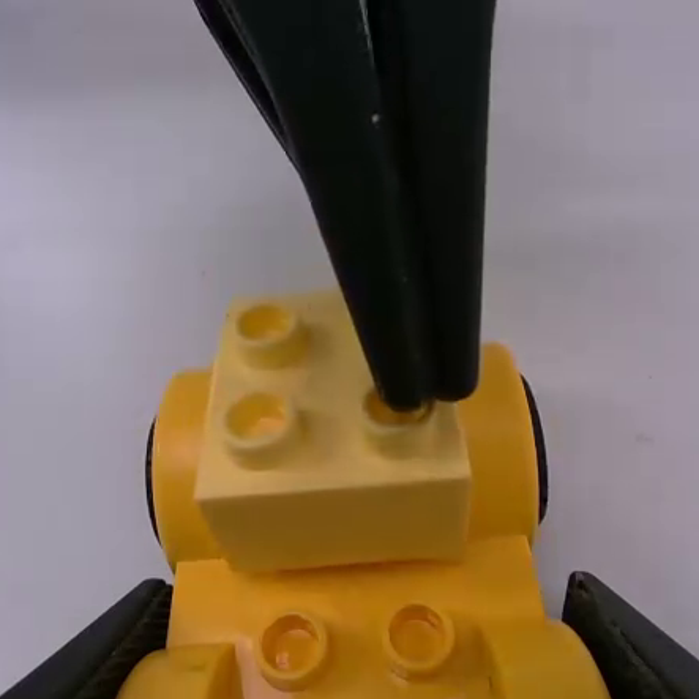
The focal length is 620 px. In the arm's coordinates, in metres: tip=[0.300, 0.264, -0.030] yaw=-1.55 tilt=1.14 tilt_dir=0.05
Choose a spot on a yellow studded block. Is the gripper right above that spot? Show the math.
Yellow studded block: pixel (317, 477)
Where the gripper would land: (367, 612)
Offset right in the image ~ -0.003 m
Offset up in the image ~ 0.005 m
Image right, in the arm's axes = (cos(yaw), sin(yaw)) = (cos(-1.55), sin(-1.55)) = (0.021, -1.000)
Image up, in the arm's axes = (-sin(yaw), cos(yaw)) = (1.000, 0.021)
Move = offset right * image right + offset up * image up = -0.003 * (0.021, -1.000) + 0.005 * (1.000, 0.021) = (0.005, 0.003) m
New position = tip + move = (0.300, 0.264) + (0.005, 0.003) = (0.305, 0.267) m
Length of the move = sqrt(0.005**2 + 0.003**2) = 0.006 m
Lined up (within 0.02 m)? 0.006 < 0.02, so yes
